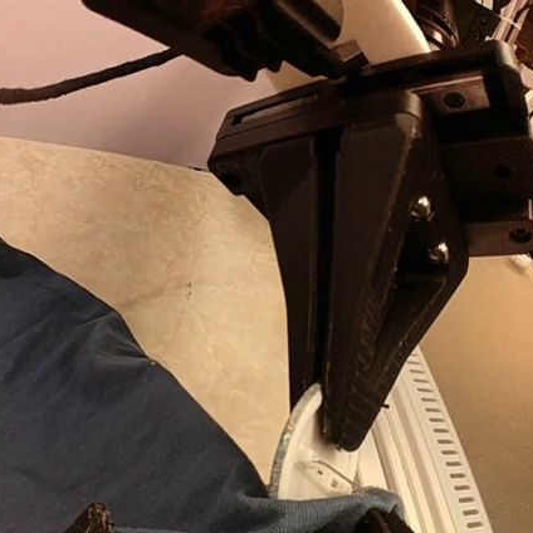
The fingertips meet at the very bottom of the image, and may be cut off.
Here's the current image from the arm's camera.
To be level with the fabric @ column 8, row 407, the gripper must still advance 12.7 cm.
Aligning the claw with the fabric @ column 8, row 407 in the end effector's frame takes 13.4 cm left and 7.6 cm down.
